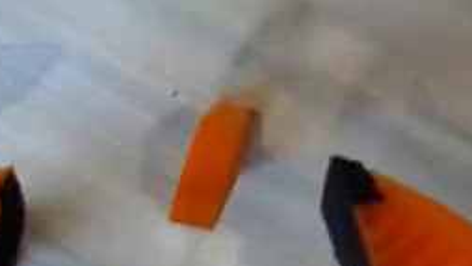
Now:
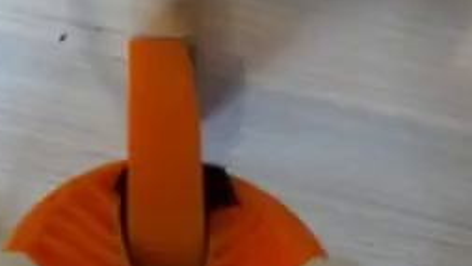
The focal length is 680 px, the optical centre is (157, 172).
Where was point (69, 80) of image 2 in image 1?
[166, 123]
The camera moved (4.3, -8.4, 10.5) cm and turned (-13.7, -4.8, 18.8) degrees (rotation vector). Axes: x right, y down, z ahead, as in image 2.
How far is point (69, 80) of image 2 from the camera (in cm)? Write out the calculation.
In image 1: (166, 123)
Lens distortion: small
Without the rotation = (166, 123) rotated by (13.7, 4.8, -18.8) degrees = (180, -54)
Disparity in y = -54 - 80 = -134 px
Pixels from centre = -54 - 172 = -226 px
Depth = (focal length * move down - pixels from centre * move ahead) / disparity = (680 * (-8.4) - (-226) * 10.5) / (-134) = (-5712 - (-2373)) / (-134) = -3339 / (-134) = 24.9 cm
